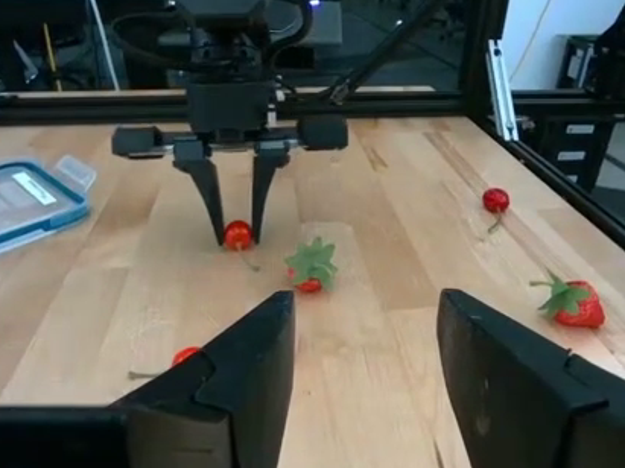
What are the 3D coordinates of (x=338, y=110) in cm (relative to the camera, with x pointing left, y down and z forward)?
(-3.9, -18.4, 73.0)

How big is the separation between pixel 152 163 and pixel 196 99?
0.263 metres

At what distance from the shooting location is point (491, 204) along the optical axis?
479 mm

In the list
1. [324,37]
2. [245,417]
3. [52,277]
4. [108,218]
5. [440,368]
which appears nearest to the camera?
[245,417]

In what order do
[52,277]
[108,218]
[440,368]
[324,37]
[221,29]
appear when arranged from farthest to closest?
1. [324,37]
2. [108,218]
3. [52,277]
4. [221,29]
5. [440,368]

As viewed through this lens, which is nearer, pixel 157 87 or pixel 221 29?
pixel 221 29

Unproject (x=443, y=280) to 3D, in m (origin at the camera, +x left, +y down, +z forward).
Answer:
(-0.103, 0.036, 0.385)

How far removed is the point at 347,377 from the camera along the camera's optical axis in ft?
0.980

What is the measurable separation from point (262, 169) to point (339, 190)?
0.143 meters

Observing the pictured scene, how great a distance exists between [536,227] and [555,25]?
3427 millimetres

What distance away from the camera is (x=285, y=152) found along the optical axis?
395 mm

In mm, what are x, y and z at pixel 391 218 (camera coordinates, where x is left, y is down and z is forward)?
(-76, -15, 473)

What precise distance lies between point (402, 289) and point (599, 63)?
627 millimetres

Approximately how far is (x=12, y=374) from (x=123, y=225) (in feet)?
0.594

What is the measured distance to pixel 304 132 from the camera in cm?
39.3

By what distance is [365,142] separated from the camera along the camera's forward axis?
648mm

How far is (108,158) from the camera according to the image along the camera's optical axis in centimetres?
59.0

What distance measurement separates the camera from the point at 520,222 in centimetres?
46.6

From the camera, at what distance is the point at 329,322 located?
341 mm

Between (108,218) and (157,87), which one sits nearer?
(108,218)

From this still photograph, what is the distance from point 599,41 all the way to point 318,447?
786 mm

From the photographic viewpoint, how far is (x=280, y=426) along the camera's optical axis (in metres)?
0.087

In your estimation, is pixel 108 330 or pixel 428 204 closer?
pixel 108 330
